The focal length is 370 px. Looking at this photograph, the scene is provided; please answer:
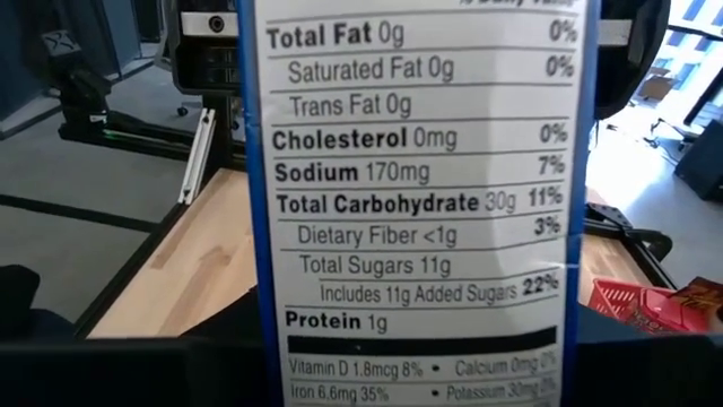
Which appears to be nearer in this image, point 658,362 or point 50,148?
point 658,362

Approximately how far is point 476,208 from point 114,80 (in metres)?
3.47

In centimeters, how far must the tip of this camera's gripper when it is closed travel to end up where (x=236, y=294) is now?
37.3

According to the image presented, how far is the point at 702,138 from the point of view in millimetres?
2817

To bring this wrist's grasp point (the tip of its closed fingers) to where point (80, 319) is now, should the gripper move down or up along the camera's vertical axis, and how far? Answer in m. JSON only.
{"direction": "down", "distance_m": 0.105}

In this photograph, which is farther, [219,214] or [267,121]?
[219,214]

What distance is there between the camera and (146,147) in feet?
2.10

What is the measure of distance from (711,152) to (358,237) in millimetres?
3771

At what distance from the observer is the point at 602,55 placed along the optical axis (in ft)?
0.46

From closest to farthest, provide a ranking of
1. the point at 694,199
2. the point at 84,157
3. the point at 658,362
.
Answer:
the point at 658,362, the point at 84,157, the point at 694,199

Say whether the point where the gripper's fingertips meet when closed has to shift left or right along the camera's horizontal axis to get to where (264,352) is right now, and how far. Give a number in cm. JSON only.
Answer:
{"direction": "left", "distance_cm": 2.4}

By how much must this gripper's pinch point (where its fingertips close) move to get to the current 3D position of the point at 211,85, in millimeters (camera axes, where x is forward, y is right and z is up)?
(49, -74, 68)

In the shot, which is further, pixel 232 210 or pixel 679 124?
pixel 679 124

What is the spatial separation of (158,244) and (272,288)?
493 mm

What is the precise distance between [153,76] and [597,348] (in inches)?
139.49

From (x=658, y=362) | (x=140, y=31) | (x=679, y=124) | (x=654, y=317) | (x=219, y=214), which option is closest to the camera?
(x=658, y=362)

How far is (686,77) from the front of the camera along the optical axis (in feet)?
12.68

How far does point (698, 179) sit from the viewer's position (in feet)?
9.09

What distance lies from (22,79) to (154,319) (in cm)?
275.1

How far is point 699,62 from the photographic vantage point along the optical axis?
12.289 ft

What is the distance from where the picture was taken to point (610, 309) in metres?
0.43

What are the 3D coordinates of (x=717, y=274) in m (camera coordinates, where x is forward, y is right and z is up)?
(2.003, 1.973, -0.403)

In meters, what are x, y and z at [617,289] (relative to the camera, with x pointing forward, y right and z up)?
(0.462, 0.328, -0.113)

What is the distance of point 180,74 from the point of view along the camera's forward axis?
0.15 meters

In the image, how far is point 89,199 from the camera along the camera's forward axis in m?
1.74

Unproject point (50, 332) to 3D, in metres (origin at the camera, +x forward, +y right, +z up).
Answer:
(0.675, -0.573, -0.245)

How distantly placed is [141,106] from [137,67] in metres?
0.82
